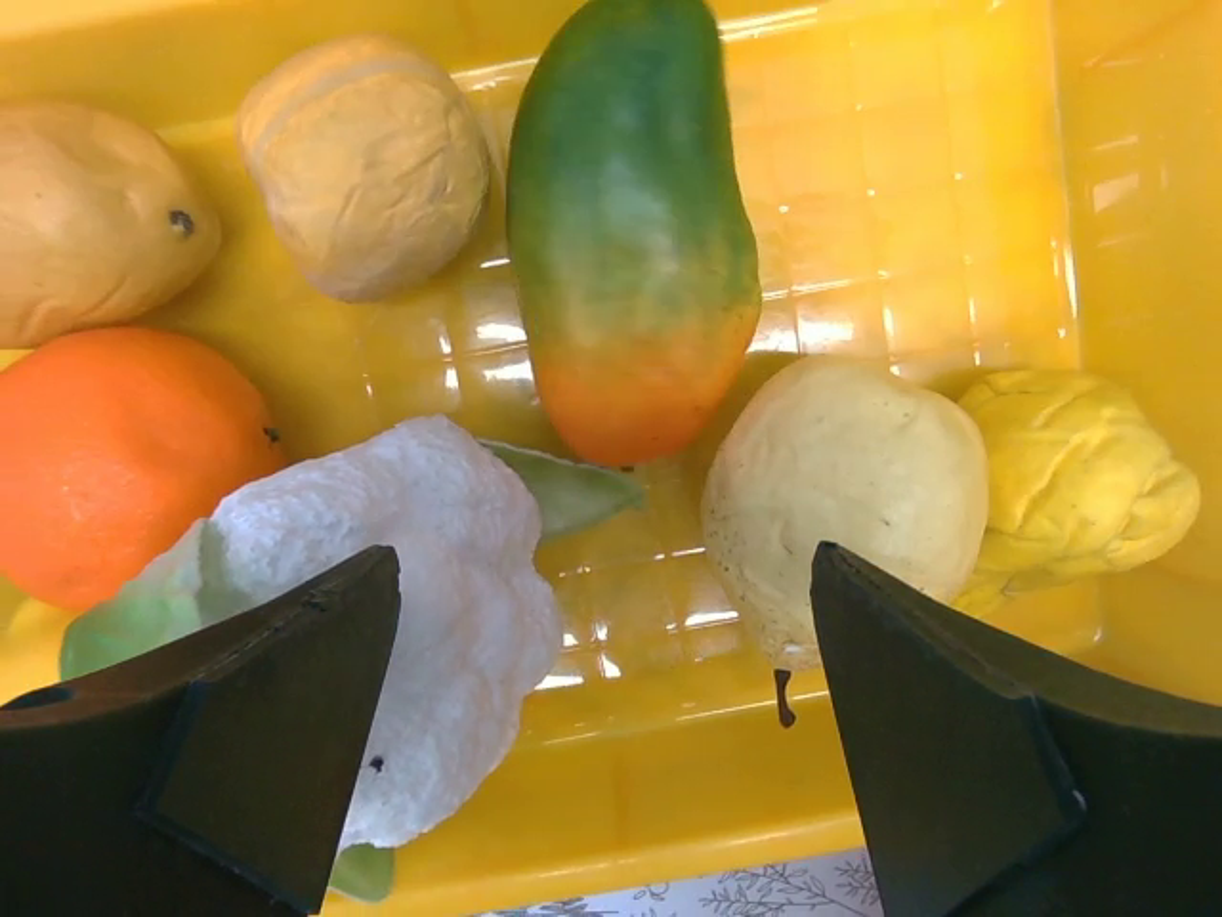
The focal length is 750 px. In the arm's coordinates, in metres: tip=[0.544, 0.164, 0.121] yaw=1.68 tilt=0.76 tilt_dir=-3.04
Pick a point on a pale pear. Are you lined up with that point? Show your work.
Pale pear: pixel (841, 488)
Where the gripper would land if lowered vertically: (607, 505)
Gap right in the picture: about 0.055 m
Gap up in the picture: about 0.011 m
Picture right, in the arm's axes = (cos(yaw), sin(yaw)) = (cos(1.68), sin(1.68)) = (-0.109, 0.994)
Picture up, in the arm's axes = (-sin(yaw), cos(yaw)) = (-0.994, -0.109)
Move = gap right * picture right + gap up * picture up = 0.055 * (-0.109, 0.994) + 0.011 * (-0.994, -0.109) = (-0.017, 0.053) m
Goal = tip + move = (0.544, 0.164) + (-0.017, 0.053) = (0.527, 0.217) m
Length of the move = sqrt((-0.017)^2 + 0.053^2) = 0.056 m
Lined up (within 0.02 m)? 0.056 >= 0.02, so no
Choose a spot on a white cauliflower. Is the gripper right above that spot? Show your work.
White cauliflower: pixel (459, 612)
Where the gripper would land if lowered vertically: (607, 505)
Gap right in the picture: about -0.033 m
Gap up in the picture: about -0.016 m
Picture right, in the arm's axes = (cos(yaw), sin(yaw)) = (cos(1.68), sin(1.68)) = (-0.109, 0.994)
Picture up, in the arm's axes = (-sin(yaw), cos(yaw)) = (-0.994, -0.109)
Move = gap right * picture right + gap up * picture up = -0.033 * (-0.109, 0.994) + (-0.016) * (-0.994, -0.109) = (0.020, -0.031) m
Goal = tip + move = (0.544, 0.164) + (0.020, -0.031) = (0.564, 0.133) m
Length of the move = sqrt(0.020^2 + (-0.031)^2) = 0.037 m
Lined up (within 0.02 m)? 0.037 >= 0.02, so no
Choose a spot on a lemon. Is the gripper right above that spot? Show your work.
Lemon: pixel (86, 220)
Where the gripper would land if lowered vertically: (607, 505)
Gap right in the picture: about -0.122 m
Gap up in the picture: about 0.074 m
Picture right, in the arm's axes = (cos(yaw), sin(yaw)) = (cos(1.68), sin(1.68)) = (-0.109, 0.994)
Picture up, in the arm's axes = (-sin(yaw), cos(yaw)) = (-0.994, -0.109)
Move = gap right * picture right + gap up * picture up = -0.122 * (-0.109, 0.994) + 0.074 * (-0.994, -0.109) = (-0.060, -0.129) m
Goal = tip + move = (0.544, 0.164) + (-0.060, -0.129) = (0.484, 0.035) m
Length of the move = sqrt((-0.060)^2 + (-0.129)^2) = 0.142 m
Lined up (within 0.02 m)? 0.142 >= 0.02, so no
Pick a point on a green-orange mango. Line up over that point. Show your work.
Green-orange mango: pixel (631, 211)
Where the gripper would land if lowered vertically: (607, 505)
Gap right in the picture: about 0.006 m
Gap up in the picture: about 0.073 m
Picture right, in the arm's axes = (cos(yaw), sin(yaw)) = (cos(1.68), sin(1.68)) = (-0.109, 0.994)
Picture up, in the arm's axes = (-sin(yaw), cos(yaw)) = (-0.994, -0.109)
Move = gap right * picture right + gap up * picture up = 0.006 * (-0.109, 0.994) + 0.073 * (-0.994, -0.109) = (-0.073, -0.002) m
Goal = tip + move = (0.544, 0.164) + (-0.073, -0.002) = (0.471, 0.162) m
Length of the move = sqrt((-0.073)^2 + (-0.002)^2) = 0.073 m
Already lined up (within 0.02 m)? 0.073 >= 0.02, so no
